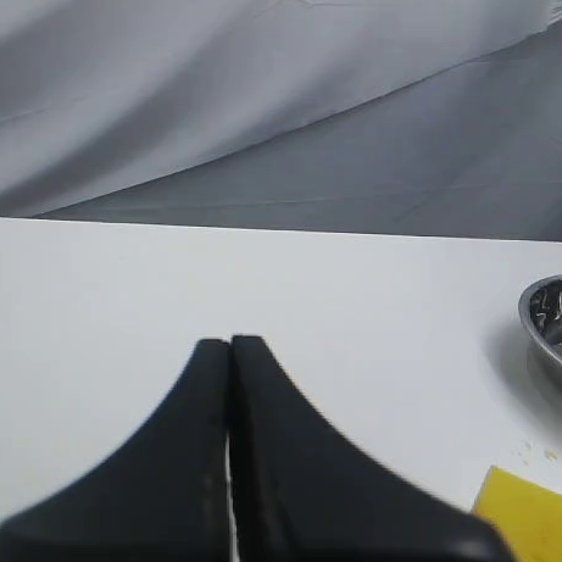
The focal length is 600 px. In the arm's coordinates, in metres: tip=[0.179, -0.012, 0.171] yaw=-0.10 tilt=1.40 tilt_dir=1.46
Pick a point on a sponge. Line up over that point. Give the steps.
Sponge: pixel (545, 522)
Spot straight below the gripper: below the picture
Gap right in the picture ~ 0.150 m
Gap up in the picture ~ 0.082 m
Picture right, in the arm's axes = (cos(yaw), sin(yaw)) = (cos(-0.10), sin(-0.10)) = (0.995, -0.100)
Picture up, in the arm's axes = (-sin(yaw), cos(yaw)) = (0.100, 0.995)
Move = gap right * picture right + gap up * picture up = 0.150 * (0.995, -0.100) + 0.082 * (0.100, 0.995) = (0.157, 0.067) m
New position = tip + move = (0.179, -0.012) + (0.157, 0.067) = (0.336, 0.055) m
Length of the move = sqrt(0.157**2 + 0.067**2) = 0.171 m
Already lined up (within 0.02 m)? 0.171 >= 0.02, so no
